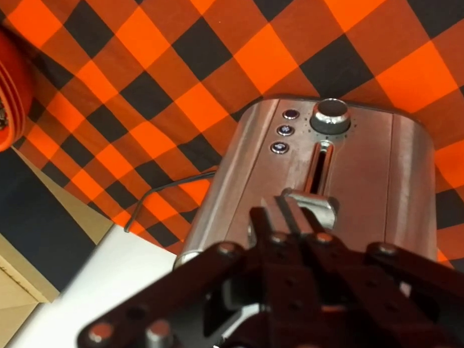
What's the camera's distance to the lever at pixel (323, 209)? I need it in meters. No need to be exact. About 0.20 m
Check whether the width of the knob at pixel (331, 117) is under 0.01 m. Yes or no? No
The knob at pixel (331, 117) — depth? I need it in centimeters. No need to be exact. About 25 cm
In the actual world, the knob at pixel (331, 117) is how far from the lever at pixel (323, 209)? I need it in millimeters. About 81 mm
